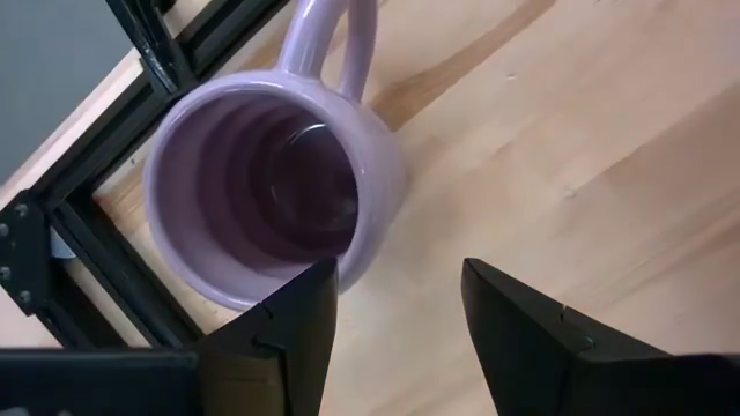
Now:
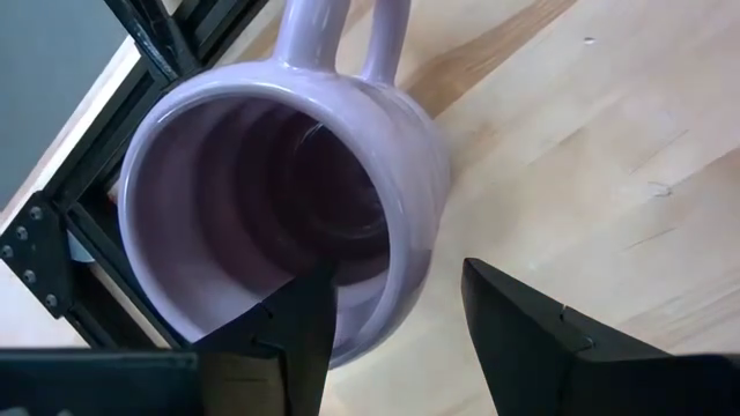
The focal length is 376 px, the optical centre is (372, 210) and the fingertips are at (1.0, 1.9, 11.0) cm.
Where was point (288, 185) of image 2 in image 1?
[272, 180]
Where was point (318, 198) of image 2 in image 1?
[296, 194]
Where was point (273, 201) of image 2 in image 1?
[260, 192]
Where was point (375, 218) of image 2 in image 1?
[342, 212]
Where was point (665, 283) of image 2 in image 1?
[575, 270]
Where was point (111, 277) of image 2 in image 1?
[90, 272]
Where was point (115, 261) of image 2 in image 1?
[95, 257]
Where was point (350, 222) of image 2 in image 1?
[322, 215]
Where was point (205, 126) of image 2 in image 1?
[213, 122]
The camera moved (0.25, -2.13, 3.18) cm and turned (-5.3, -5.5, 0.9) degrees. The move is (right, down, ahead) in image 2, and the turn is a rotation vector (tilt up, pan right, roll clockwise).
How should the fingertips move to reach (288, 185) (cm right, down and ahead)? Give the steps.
Match in image 1: (272, 180)
Lens distortion: small
With the camera's turn undone = (272, 180) rotated by (5.3, 5.5, -0.9) degrees = (308, 147)
Shift in y = 147 - 185 = -38 px
Pixels from centre = 147 - 210 = -63 px
Depth = (focal length * move down - pixels from centre * move ahead) / shift = (376 * (-2.13) - (-63) * 3.18) / (-38) = (-800.88 - (-200.34)) / (-38) = -600.54 / (-38) = 15.8 cm
Right of the camera = (x - centre x) * depth / focal length = (288 - 372) * 15.8 / 376 = -3.5 cm
Down from the camera = (y - centre y) * depth / focal length = (185 - 210) * 15.8 / 376 = -1.1 cm
From the fingertips = (right, down, depth) - fingertips = (-3.5, -1.1, 15.8) - (1.0, 1.9, 11.0) = (-4.5, -3.0, 4.8) cm
Would closing now pinch that exact spot? no
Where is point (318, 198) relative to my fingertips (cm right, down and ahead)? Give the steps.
Match in image 1: (296, 194)
Lens distortion: small
With the camera's turn undone = (296, 194) rotated by (5.3, 5.5, -0.9) degrees = (332, 160)
Shift in y = 160 - 198 = -38 px
Pixels from centre = 160 - 210 = -50 px
Depth = (focal length * move down - pixels from centre * move ahead) / shift = (376 * (-2.13) - (-50) * 3.18) / (-38) = (-800.88 - (-159)) / (-38) = -641.88 / (-38) = 16.9 cm
Right of the camera = (x - centre x) * depth / focal length = (318 - 372) * 16.9 / 376 = -2.4 cm
Down from the camera = (y - centre y) * depth / focal length = (198 - 210) * 16.9 / 376 = -0.5 cm
From the fingertips = (right, down, depth) - fingertips = (-2.4, -0.5, 16.9) - (1.0, 1.9, 11.0) = (-3.4, -2.4, 5.9) cm
Would closing now pinch that exact spot? no
